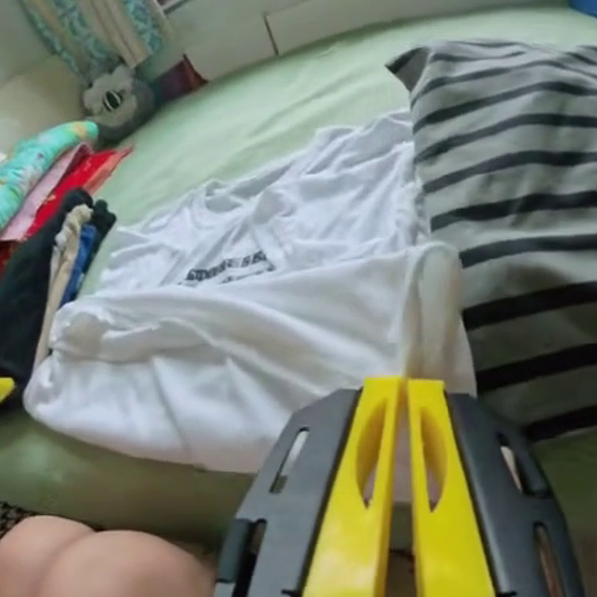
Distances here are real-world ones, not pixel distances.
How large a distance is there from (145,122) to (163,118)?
0.646 ft

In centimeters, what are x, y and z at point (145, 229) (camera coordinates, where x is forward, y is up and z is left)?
(59.8, 11.8, 24.8)

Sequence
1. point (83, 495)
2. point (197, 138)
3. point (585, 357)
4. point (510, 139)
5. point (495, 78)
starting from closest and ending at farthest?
point (585, 357) < point (510, 139) < point (495, 78) < point (83, 495) < point (197, 138)

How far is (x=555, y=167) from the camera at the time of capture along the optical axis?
19.9 centimetres

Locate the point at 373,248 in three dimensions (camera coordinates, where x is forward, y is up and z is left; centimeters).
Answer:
(29.5, 4.1, -5.8)

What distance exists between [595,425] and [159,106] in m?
1.986

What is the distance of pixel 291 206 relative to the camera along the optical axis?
0.414 m

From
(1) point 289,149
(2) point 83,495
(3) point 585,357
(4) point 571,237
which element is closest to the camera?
(3) point 585,357

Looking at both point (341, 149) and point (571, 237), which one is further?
point (341, 149)

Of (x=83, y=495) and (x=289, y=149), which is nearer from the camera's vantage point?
(x=83, y=495)

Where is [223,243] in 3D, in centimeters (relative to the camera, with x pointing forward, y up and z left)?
(44.4, 6.5, 8.8)

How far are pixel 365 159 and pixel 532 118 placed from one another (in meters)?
0.217

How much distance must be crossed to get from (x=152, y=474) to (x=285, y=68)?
4.052 ft

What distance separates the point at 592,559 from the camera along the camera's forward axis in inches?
13.95

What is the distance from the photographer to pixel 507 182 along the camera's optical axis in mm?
206

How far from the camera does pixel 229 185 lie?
556 millimetres

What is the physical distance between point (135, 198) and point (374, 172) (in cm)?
59.5

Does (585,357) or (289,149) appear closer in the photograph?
(585,357)

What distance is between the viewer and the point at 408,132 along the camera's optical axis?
38.6 centimetres

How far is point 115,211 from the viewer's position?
80.3 centimetres

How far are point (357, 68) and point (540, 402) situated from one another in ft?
2.873

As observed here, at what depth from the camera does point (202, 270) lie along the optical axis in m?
0.433

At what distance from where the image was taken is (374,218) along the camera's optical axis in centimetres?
32.6
